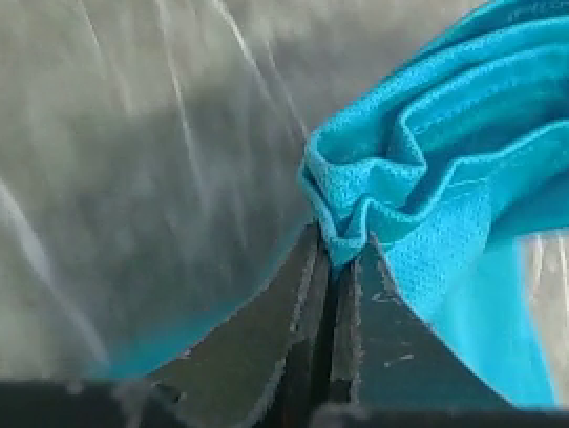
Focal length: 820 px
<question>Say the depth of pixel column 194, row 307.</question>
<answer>27 cm</answer>
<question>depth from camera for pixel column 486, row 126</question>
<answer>18 cm</answer>
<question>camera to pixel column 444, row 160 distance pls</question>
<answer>17 cm</answer>
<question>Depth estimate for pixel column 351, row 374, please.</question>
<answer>8 cm</answer>
